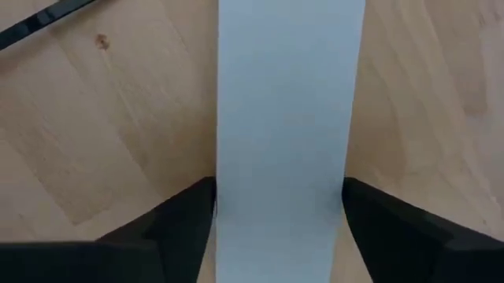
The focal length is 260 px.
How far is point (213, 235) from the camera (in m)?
0.111
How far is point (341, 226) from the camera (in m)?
0.112
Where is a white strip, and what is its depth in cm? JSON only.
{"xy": [289, 39], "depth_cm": 8.9}
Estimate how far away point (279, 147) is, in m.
0.097
